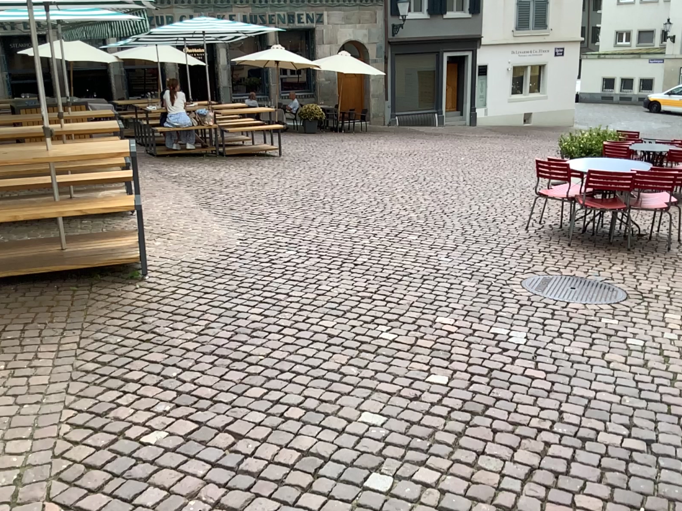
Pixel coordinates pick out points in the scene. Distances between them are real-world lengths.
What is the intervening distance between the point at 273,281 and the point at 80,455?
2.26m

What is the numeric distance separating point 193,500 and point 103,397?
0.95 metres

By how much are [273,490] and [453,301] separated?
2.44 m

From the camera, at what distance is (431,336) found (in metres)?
3.95

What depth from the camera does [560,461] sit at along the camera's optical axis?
2.68m

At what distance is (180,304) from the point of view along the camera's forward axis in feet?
14.2

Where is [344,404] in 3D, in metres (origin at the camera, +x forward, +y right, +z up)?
(3.09, 0.02, -0.67)

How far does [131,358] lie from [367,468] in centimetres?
154

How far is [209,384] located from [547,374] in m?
1.69

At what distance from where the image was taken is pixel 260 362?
352 cm

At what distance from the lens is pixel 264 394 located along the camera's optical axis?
3163 mm

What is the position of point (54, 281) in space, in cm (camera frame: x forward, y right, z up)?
(478, -201, -18)

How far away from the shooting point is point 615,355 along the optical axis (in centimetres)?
379

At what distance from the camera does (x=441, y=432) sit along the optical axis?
2858mm

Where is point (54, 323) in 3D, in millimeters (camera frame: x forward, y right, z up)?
(4016, -1688, -401)

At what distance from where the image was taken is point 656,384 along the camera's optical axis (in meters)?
3.42

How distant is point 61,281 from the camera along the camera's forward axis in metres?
4.77
